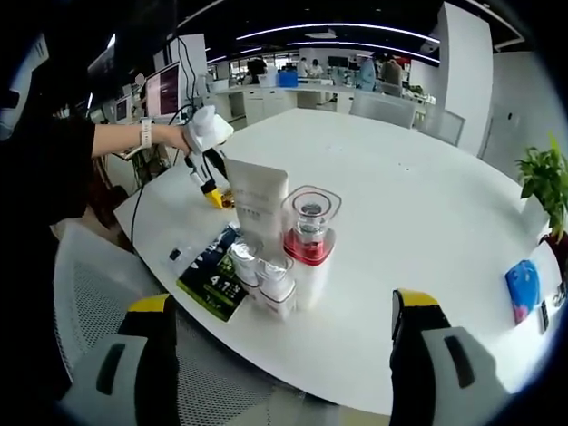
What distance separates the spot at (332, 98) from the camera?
about 424.5 cm
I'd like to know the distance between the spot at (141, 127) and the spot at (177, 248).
about 23.9 cm
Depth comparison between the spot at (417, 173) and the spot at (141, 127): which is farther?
the spot at (417, 173)
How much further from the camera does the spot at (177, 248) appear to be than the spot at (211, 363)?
about 13.6 cm
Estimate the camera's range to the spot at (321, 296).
about 24.0 cm
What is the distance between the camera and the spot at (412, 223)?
about 32.5 cm
